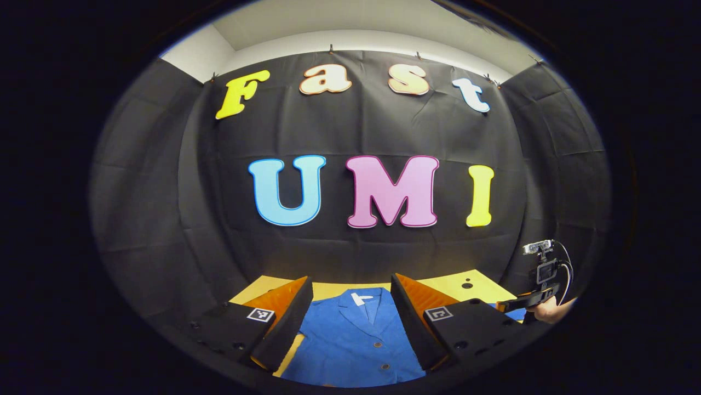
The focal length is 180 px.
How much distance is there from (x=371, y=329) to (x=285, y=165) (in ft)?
2.428

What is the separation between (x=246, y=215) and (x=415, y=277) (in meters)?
0.838

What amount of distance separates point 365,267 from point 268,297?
68.2 centimetres

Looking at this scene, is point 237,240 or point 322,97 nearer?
point 322,97

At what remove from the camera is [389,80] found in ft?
1.893

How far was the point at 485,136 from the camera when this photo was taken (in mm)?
553

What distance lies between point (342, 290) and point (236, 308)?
733 mm

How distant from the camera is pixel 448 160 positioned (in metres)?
0.587

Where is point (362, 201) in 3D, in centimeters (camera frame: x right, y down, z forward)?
(4.9, -0.2, 65.3)

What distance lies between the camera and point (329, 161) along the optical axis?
646 millimetres

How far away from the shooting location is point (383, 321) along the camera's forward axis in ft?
1.453

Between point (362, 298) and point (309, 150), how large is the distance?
0.689m

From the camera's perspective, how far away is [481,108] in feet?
1.810

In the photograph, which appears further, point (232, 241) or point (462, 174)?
point (232, 241)

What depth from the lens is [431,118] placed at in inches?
22.53

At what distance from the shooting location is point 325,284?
73.7 cm

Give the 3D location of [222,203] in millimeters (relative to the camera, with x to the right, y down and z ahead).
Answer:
(-634, 13, 701)

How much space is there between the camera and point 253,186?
2.197ft

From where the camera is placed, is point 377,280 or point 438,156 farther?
point 377,280

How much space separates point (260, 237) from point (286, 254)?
0.151 meters

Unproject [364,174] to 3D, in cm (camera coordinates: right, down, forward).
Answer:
(5.4, -11.2, 63.3)
